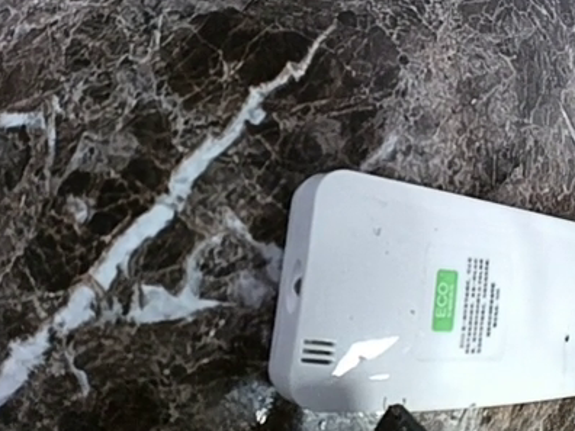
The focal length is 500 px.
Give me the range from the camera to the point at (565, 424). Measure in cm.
Roughly 15.4 cm from the viewpoint.
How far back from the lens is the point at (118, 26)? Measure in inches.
It's roughly 4.4 in from the lens.
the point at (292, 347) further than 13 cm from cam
no
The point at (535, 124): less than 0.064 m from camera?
no
